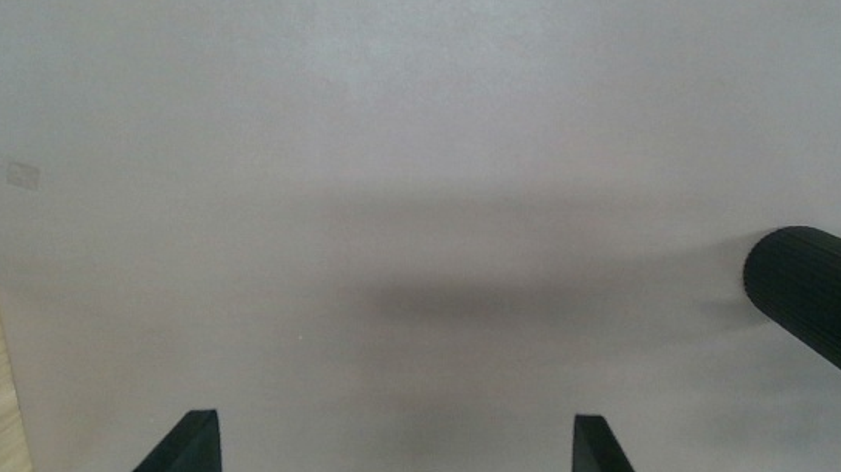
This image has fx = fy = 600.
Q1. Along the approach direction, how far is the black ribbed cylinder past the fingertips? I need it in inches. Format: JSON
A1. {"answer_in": 11.8}

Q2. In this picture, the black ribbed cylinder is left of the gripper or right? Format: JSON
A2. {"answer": "right"}

